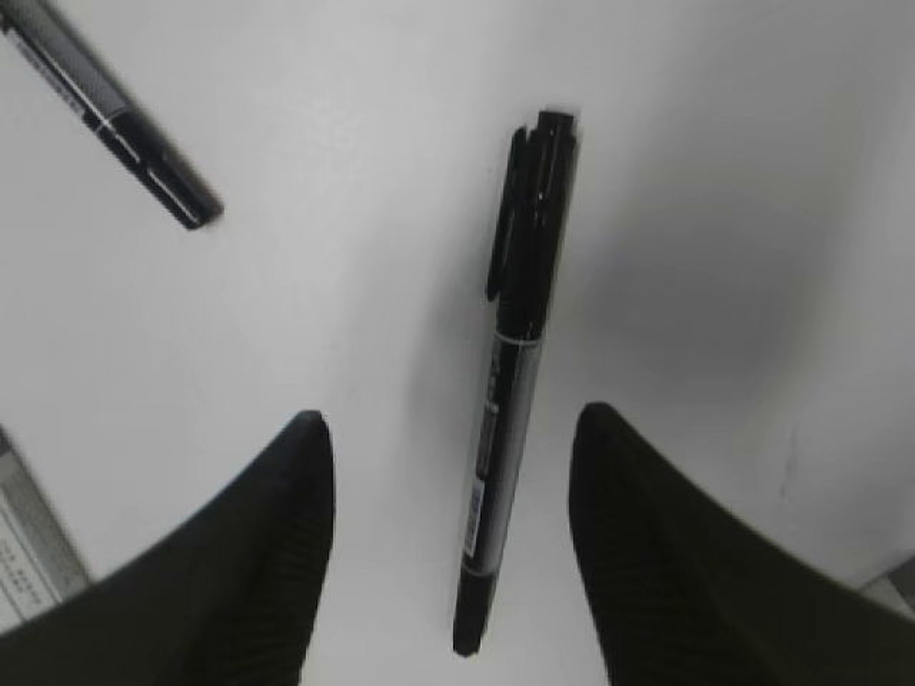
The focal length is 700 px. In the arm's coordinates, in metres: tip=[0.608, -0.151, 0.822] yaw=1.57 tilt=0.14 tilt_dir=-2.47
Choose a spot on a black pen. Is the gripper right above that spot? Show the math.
Black pen: at (541, 160)
Where the gripper would land: (467, 361)
Offset right in the picture ≈ 0.015 m
Offset up in the picture ≈ 0.048 m
Picture right, in the arm's axes = (cos(yaw), sin(yaw)) = (cos(1.57), sin(1.57)) = (0.001, 1.000)
Picture up, in the arm's axes = (-sin(yaw), cos(yaw)) = (-1.000, 0.001)
Move = offset right × picture right + offset up × picture up = 0.015 × (0.001, 1.000) + 0.048 × (-1.000, 0.001) = (-0.048, 0.015) m
Target = tip + move = (0.608, -0.151) + (-0.048, 0.015) = (0.560, -0.136) m
Distance to move = √((-0.048)² + 0.015²) = 0.050 m
Lined up (within 0.02 m)? 0.050 ≥ 0.02, so no
